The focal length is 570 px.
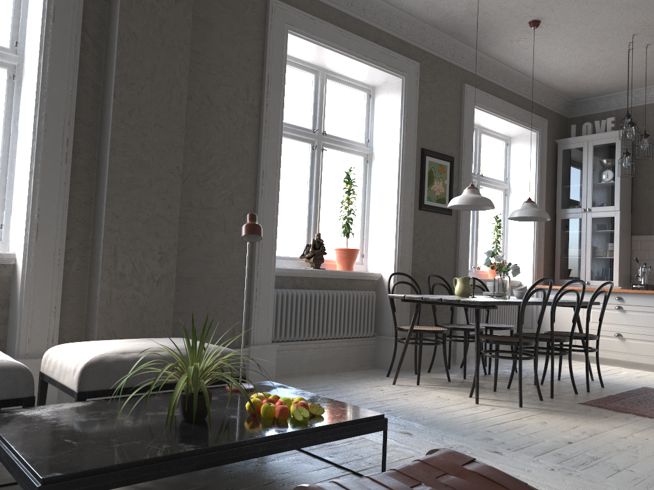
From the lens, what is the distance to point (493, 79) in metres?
6.45

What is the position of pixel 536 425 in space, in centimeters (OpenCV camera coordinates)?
(112, 110, 344)

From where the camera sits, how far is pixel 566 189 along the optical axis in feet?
23.7

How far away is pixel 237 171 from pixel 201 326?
115cm

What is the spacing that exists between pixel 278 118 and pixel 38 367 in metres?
2.39

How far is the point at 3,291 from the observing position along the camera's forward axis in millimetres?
3337

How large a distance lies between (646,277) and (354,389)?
415 cm

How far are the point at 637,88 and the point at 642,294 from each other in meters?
2.60

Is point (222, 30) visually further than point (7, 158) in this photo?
Yes

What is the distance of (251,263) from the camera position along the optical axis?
13.9ft

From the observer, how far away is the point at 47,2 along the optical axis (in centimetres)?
329

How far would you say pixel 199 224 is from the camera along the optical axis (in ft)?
13.0

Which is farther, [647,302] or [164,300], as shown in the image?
[647,302]

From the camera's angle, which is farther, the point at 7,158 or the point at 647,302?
the point at 647,302

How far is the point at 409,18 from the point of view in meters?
5.29

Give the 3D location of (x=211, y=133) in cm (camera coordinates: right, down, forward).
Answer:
(-100, -79, 403)

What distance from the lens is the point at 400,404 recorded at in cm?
385

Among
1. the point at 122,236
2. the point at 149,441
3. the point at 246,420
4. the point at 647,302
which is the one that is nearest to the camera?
the point at 149,441

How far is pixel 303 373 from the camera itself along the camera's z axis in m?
4.81

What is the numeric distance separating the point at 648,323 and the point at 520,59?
3.13 metres

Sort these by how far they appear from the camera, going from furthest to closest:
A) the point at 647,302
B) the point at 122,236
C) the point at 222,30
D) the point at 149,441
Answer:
the point at 647,302 → the point at 222,30 → the point at 122,236 → the point at 149,441

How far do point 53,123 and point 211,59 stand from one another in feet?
3.95

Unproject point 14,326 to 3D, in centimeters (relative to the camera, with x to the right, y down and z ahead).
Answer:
(-193, 47, 324)
